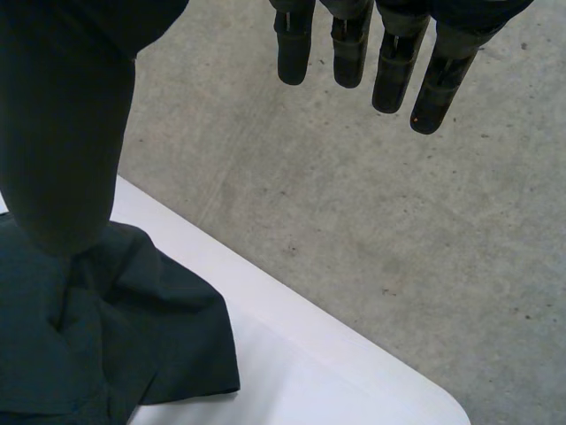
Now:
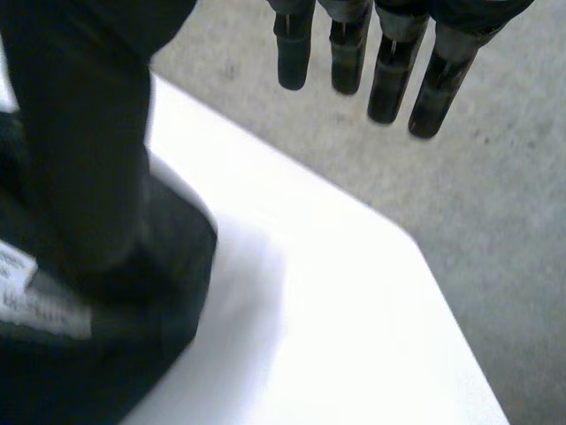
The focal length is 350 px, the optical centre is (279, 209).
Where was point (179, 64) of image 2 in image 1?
[252, 243]
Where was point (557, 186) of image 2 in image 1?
out of view
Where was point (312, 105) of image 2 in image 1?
[360, 279]
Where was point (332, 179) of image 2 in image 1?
[381, 342]
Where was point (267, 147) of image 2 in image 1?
[321, 314]
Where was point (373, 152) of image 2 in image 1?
[417, 321]
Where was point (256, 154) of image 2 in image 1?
[311, 325]
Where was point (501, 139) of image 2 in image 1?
[543, 317]
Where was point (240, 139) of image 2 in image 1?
[298, 310]
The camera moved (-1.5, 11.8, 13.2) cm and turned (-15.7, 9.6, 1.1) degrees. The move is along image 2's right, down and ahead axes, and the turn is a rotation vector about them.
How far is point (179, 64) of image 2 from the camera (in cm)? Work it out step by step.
In image 1: (252, 243)
Lens distortion: small
Corrected for the turn = (252, 243) rotated by (15.7, -9.6, -1.1) degrees = (190, 147)
Disparity in y = 147 − 64 = 83 px
Pixels from centre = 147 − 209 = -62 px
Depth = (focal length × move down − pixels from centre × move ahead) / disparity = (350 × 11.8 − (-62) × 13.2) / 83 = (4130 − (-818.4)) / 83 = 4948.4 / 83 = 59.6 cm
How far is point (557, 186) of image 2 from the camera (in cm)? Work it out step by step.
In image 1: out of view, so can't triangulate
Depth by eye ≈ 60.6 cm
